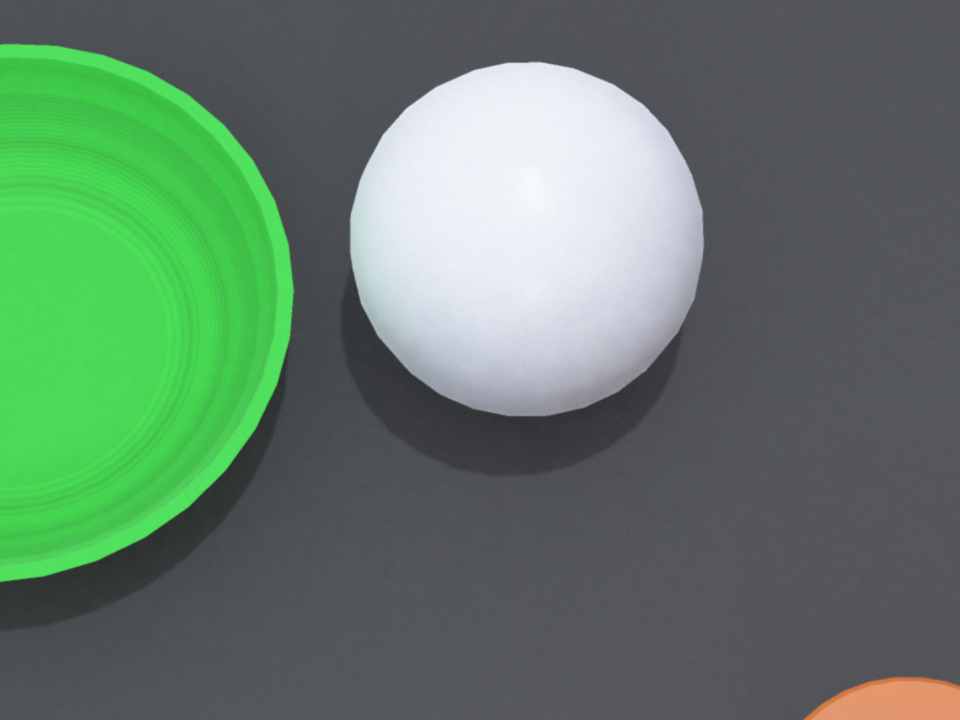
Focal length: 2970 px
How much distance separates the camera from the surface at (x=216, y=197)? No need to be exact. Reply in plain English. 0.60 metres from the camera.
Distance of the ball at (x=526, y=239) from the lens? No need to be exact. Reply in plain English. The ball at (x=526, y=239) sits about 0.54 metres away.
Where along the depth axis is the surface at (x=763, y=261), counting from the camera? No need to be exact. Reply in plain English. 0.60 metres, roughly.
